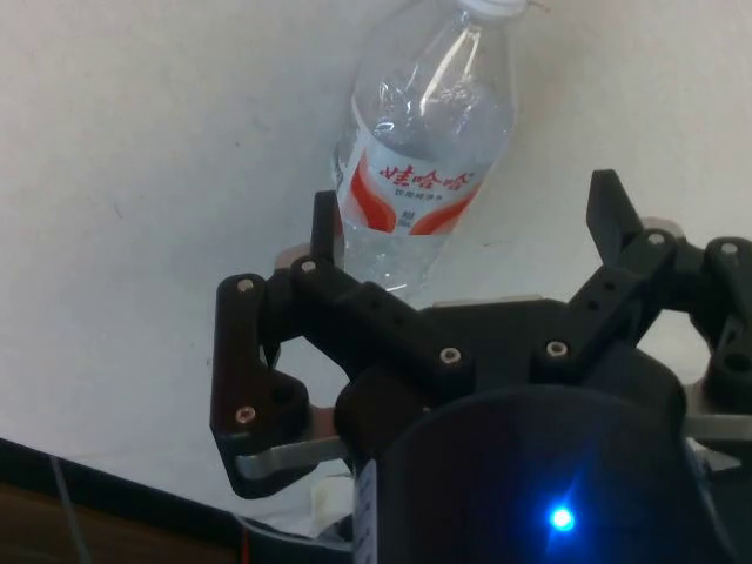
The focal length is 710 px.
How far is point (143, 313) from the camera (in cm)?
46.0
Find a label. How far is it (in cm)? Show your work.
Location: (393, 193)
Edge pixels: (347, 160), (461, 213)
Size in the image = sqrt((461 - 347)^2 + (213 - 160)^2) = 126 px
Physical size: about 5.4 cm
Distance = focal length * physical size / size in the image = 710 * 5.4 / 126 = 30.4 cm
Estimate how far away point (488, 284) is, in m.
0.460
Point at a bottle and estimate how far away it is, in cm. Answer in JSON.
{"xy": [431, 112], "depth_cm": 26.4}
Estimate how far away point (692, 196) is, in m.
0.398
